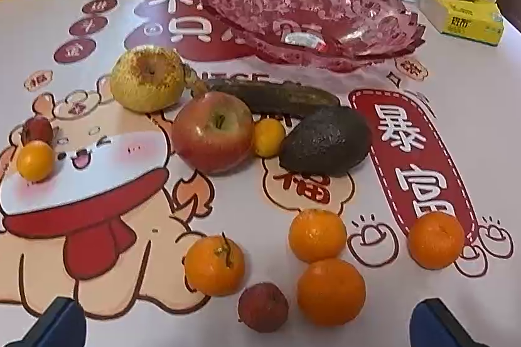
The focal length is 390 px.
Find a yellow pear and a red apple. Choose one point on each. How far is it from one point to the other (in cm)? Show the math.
Yellow pear: at (149, 78), depth ~ 32.6 cm
Red apple: at (213, 142), depth ~ 28.2 cm
Gap in the image plane ~ 8.9 cm
Depth gap = 32.6 - 28.2 = 4.4 cm
Total distance = sqrt(gap in the image plane**2 + depth gap**2) = sqrt(8.9**2 + 4.4**2) = 9.9 cm
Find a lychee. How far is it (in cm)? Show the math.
Location: (263, 308)
Edges: (237, 307), (289, 307)
Apparent span = 289 - 237 = 52 px
Real span ~ 3.2 cm
Distance = focal length * real span / apparent span = 390 * 3.2 / 52 = 24.0 cm
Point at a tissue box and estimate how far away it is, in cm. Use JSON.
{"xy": [462, 16], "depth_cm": 51.6}
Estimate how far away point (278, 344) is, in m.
0.237
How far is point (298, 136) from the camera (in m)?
0.304
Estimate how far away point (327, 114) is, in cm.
30.7
